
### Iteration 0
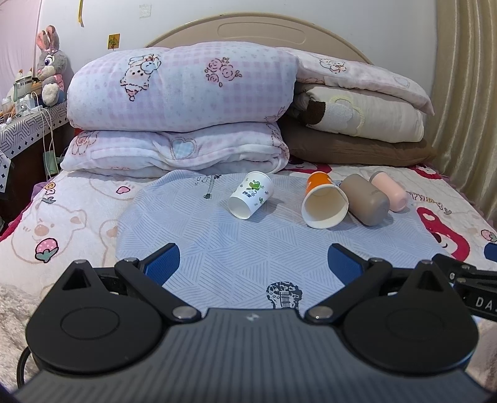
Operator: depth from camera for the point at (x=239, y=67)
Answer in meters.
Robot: About 0.396 meters.
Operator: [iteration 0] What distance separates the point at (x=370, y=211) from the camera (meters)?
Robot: About 0.327 meters.

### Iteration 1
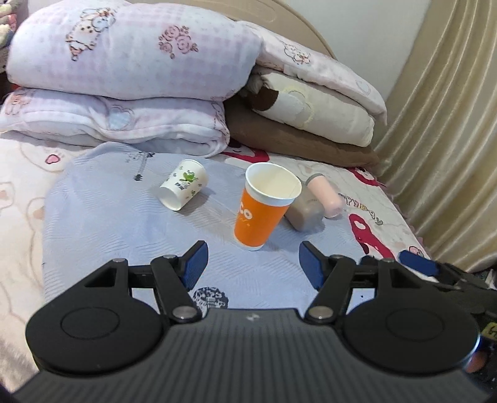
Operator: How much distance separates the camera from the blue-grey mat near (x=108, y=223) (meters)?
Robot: About 0.277 meters.
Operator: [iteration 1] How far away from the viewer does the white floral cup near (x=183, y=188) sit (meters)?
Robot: About 0.366 meters.
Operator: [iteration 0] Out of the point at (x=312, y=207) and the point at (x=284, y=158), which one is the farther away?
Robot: The point at (x=284, y=158).
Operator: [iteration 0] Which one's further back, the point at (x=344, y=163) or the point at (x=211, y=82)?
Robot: The point at (x=344, y=163).
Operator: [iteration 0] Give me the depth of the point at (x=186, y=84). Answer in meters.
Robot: About 0.392 meters.
